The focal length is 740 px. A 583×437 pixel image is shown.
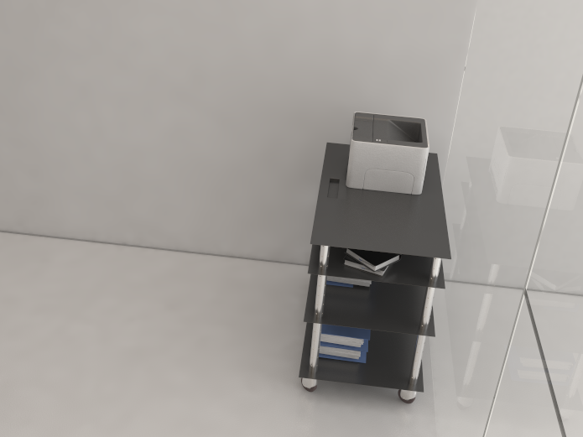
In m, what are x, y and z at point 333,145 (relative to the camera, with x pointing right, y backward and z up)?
(0.21, -3.81, 0.37)

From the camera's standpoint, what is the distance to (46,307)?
12.8 feet

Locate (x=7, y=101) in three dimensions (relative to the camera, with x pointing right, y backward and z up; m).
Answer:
(-1.54, -4.06, 0.63)

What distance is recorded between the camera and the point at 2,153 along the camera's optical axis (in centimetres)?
422

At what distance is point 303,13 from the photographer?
11.9 ft

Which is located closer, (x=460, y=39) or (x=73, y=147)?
(x=460, y=39)

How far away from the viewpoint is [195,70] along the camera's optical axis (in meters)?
3.85

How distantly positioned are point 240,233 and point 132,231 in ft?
2.12

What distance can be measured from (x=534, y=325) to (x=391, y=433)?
1527 millimetres

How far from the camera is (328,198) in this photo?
3.33 m

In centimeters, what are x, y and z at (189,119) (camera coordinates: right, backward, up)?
(-54, -399, 53)

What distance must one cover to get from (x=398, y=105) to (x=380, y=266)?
110 centimetres

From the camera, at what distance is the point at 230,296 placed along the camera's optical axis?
4.07 meters

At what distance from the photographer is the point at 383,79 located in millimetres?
3761

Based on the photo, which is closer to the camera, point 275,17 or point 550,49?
point 550,49

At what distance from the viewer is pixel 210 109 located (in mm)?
3947

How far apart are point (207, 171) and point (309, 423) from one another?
154cm

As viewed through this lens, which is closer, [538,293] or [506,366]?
[538,293]

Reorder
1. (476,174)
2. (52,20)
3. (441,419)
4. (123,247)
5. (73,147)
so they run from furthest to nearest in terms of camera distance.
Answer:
1. (123,247)
2. (73,147)
3. (52,20)
4. (441,419)
5. (476,174)

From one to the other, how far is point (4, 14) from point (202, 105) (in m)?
1.09

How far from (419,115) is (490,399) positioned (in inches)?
73.4

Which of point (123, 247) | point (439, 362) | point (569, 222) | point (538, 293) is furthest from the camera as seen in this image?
point (123, 247)

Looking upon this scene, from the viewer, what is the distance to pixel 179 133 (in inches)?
159
